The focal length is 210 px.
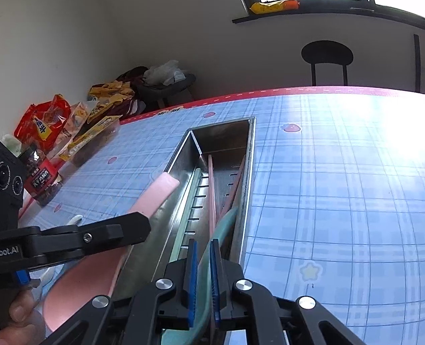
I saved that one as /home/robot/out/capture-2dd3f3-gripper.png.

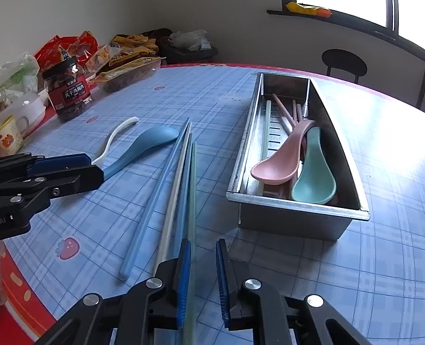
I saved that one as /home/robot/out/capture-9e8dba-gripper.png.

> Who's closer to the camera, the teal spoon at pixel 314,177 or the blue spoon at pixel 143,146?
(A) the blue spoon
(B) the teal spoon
(B) the teal spoon
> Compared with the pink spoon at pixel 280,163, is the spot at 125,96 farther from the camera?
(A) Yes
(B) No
(A) Yes
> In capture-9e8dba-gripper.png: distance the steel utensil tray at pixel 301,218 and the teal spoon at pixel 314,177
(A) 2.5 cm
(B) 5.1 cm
(B) 5.1 cm
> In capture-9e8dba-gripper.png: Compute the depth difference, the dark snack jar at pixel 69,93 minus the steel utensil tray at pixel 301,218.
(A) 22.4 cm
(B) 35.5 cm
(A) 22.4 cm
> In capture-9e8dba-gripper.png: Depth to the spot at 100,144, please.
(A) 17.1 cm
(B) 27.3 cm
(B) 27.3 cm
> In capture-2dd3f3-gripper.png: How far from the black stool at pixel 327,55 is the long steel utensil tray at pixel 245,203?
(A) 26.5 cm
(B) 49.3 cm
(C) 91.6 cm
(C) 91.6 cm
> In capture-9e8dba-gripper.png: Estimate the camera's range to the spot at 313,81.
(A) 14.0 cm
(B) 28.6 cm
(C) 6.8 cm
(B) 28.6 cm
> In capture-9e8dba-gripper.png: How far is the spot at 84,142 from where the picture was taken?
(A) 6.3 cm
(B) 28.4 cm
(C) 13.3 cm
(B) 28.4 cm
